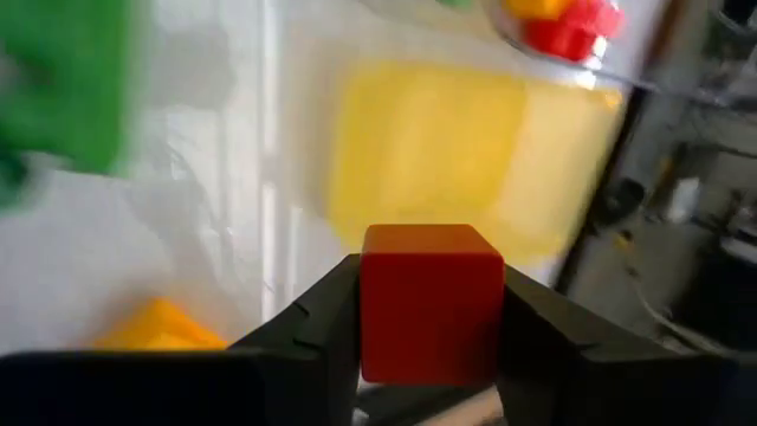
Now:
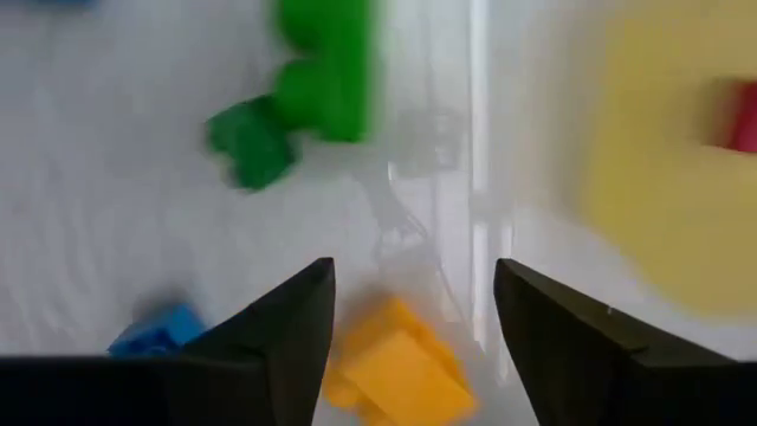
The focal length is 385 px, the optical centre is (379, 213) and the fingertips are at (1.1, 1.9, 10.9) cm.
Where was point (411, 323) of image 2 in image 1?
[177, 325]
